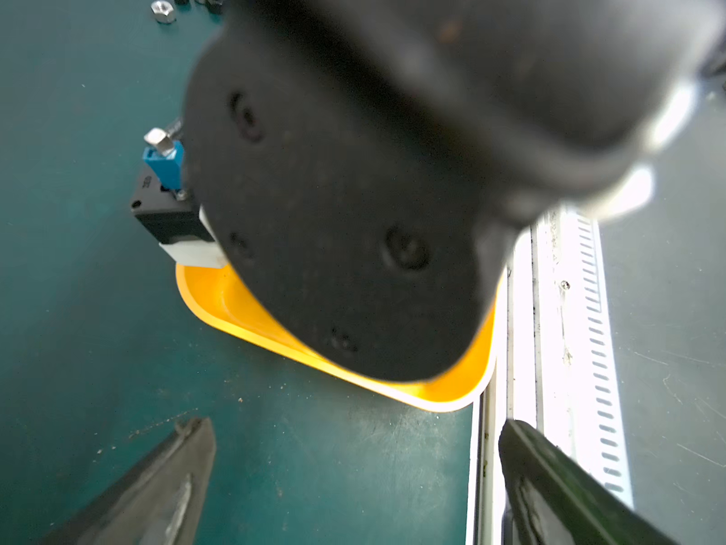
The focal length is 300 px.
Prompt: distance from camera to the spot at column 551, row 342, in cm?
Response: 31.4 centimeters

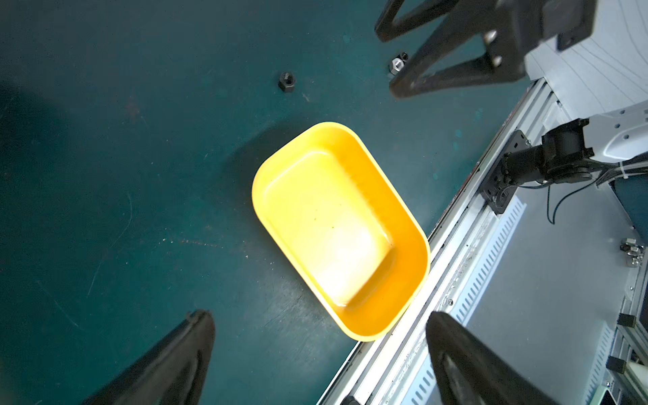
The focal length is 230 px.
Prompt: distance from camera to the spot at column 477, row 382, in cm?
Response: 6.9 centimeters

